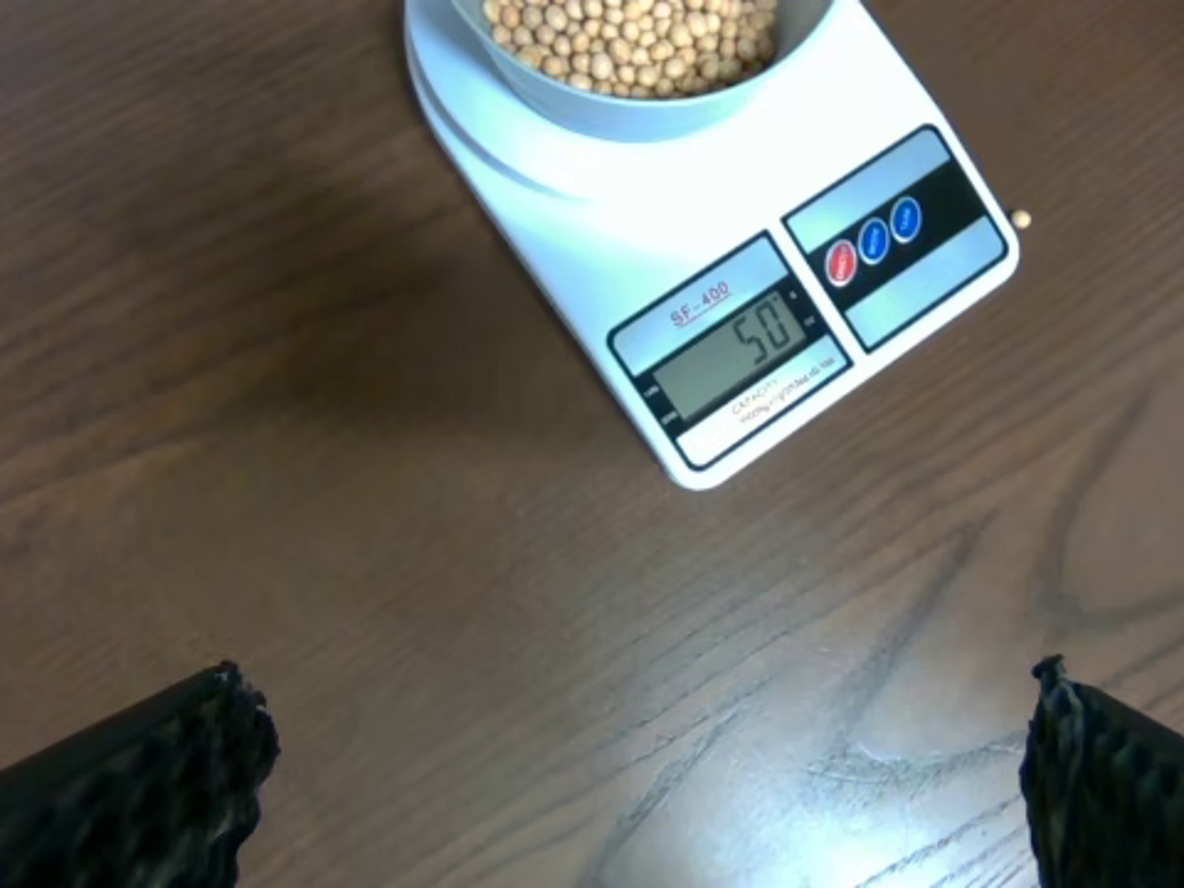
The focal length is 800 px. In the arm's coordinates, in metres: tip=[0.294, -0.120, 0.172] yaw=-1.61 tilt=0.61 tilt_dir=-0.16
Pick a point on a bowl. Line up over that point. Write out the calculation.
Bowl: pixel (612, 119)
Spot straight below the gripper: (606, 624)
Gap right in the image ≈ -0.003 m
Gap up in the image ≈ 0.140 m
Image right, in the arm's axes = (cos(yaw), sin(yaw)) = (cos(-1.61), sin(-1.61)) = (-0.039, -0.999)
Image up, in the arm's axes = (-sin(yaw), cos(yaw)) = (0.999, -0.039)
Move = gap right × image right + gap up × image up = -0.003 × (-0.039, -0.999) + 0.140 × (0.999, -0.039) = (0.140, -0.002) m
Goal = tip + move = (0.294, -0.120) + (0.140, -0.002) = (0.434, -0.122) m
Distance to move = √(0.140² + (-0.002)²) = 0.140 m
Lined up before the move (within 0.02 m)? 0.140 ≥ 0.02, so no
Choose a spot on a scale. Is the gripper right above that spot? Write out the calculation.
Scale: pixel (756, 250)
Spot straight below the gripper: (606, 624)
Gap right in the image ≈ 0.047 m
Gap up in the image ≈ 0.126 m
Image right, in the arm's axes = (cos(yaw), sin(yaw)) = (cos(-1.61), sin(-1.61)) = (-0.039, -0.999)
Image up, in the arm's axes = (-sin(yaw), cos(yaw)) = (0.999, -0.039)
Move = gap right × image right + gap up × image up = 0.047 × (-0.039, -0.999) + 0.126 × (0.999, -0.039) = (0.124, -0.052) m
Goal = tip + move = (0.294, -0.120) + (0.124, -0.052) = (0.418, -0.172) m
Distance to move = √(0.124² + (-0.052)²) = 0.134 m
Lined up (within 0.02 m)? 0.134 ≥ 0.02, so no
